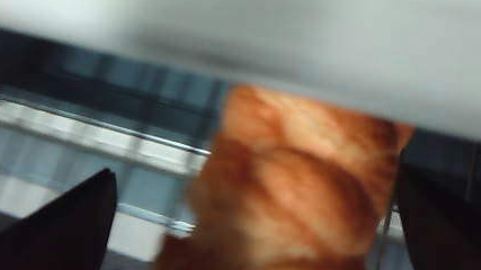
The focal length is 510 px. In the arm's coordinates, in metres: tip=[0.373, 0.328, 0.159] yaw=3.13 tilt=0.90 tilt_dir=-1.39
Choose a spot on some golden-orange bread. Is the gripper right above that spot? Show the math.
Golden-orange bread: at (287, 196)
Going straight down, the gripper lands at: (259, 184)
Gap right in the image ~ 0.008 m
Gap up in the image ~ -0.004 m
Image right, in the arm's axes = (cos(yaw), sin(yaw)) = (cos(3.13), sin(3.13)) = (-1.000, 0.012)
Image up, in the arm's axes = (-sin(yaw), cos(yaw)) = (-0.012, -1.000)
Move = gap right * image right + gap up * image up = 0.008 * (-1.000, 0.012) + (-0.004) * (-0.012, -1.000) = (-0.008, 0.004) m
Goal = tip + move = (0.373, 0.328) + (-0.008, 0.004) = (0.365, 0.332) m
Length of the move = sqrt((-0.008)**2 + 0.004**2) = 0.009 m
Lined up (within 0.02 m)? 0.009 < 0.02, so yes
